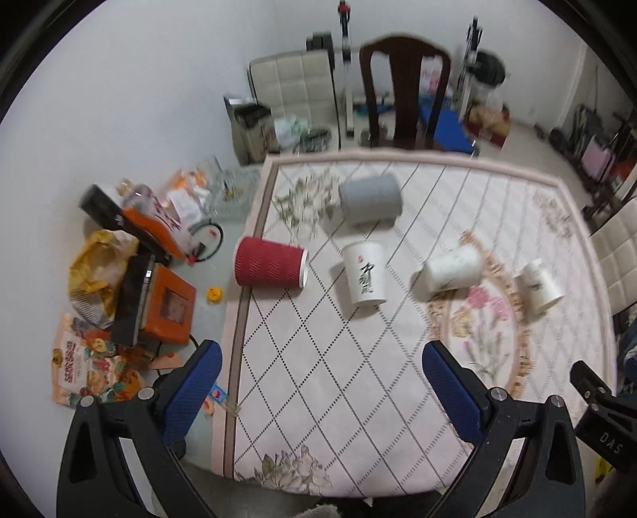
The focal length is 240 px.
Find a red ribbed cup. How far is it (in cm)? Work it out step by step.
Position in the image: (262, 263)
Edges: (235, 261), (306, 263)
Size in the image = sqrt((306 - 235)**2 + (263 - 261)**2) = 71 px
True size ~ 11.3 cm
Distance from the camera = focal length * true size / size in the image = 240 * 11.3 / 71 = 38.2 cm
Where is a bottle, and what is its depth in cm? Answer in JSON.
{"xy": [142, 207], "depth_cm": 33.6}
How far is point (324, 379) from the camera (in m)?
0.352
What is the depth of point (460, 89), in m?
1.426
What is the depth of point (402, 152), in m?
0.538
